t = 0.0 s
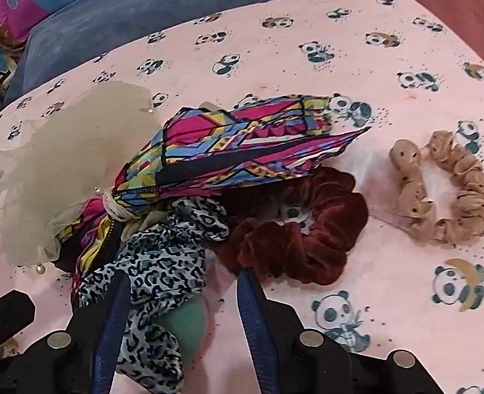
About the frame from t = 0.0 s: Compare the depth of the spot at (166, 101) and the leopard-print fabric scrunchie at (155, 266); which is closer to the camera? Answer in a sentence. Weighing the spot at (166, 101) against the leopard-print fabric scrunchie at (155, 266) for camera distance, the nearer is the leopard-print fabric scrunchie at (155, 266).
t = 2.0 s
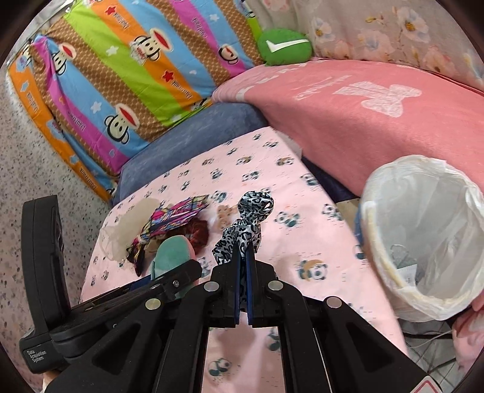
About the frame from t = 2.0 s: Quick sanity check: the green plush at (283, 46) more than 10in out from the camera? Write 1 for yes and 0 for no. 1
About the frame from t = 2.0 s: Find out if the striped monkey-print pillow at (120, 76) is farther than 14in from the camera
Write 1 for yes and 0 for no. 1
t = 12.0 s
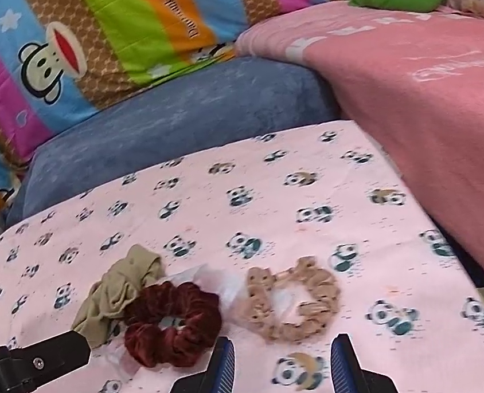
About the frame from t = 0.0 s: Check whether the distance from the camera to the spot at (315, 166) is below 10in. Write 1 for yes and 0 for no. 1
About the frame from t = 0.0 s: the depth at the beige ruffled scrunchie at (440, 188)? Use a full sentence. The distance between the camera and the beige ruffled scrunchie at (440, 188) comes out to 6.8in.
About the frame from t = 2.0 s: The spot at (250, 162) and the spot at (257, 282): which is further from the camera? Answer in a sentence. Measured from the camera, the farther of the spot at (250, 162) and the spot at (257, 282) is the spot at (250, 162).
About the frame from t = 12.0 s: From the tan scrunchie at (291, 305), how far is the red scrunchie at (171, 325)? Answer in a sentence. As the crow flies, the tan scrunchie at (291, 305) to the red scrunchie at (171, 325) is 3.8in.
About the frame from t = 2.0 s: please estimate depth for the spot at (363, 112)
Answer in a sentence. From where the picture was taken, the spot at (363, 112) is about 12.5in away.
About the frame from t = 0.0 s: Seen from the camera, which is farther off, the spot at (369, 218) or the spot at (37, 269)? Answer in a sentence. Of the spot at (369, 218) and the spot at (37, 269), the one sitting further away is the spot at (37, 269).
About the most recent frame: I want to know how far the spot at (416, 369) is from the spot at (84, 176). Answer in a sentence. The actual distance between the spot at (416, 369) and the spot at (84, 176) is close to 25.5in.
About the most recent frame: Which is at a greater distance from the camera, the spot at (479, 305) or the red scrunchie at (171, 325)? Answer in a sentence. In terms of distance to the camera, between the spot at (479, 305) and the red scrunchie at (171, 325) the larger belongs to the red scrunchie at (171, 325).
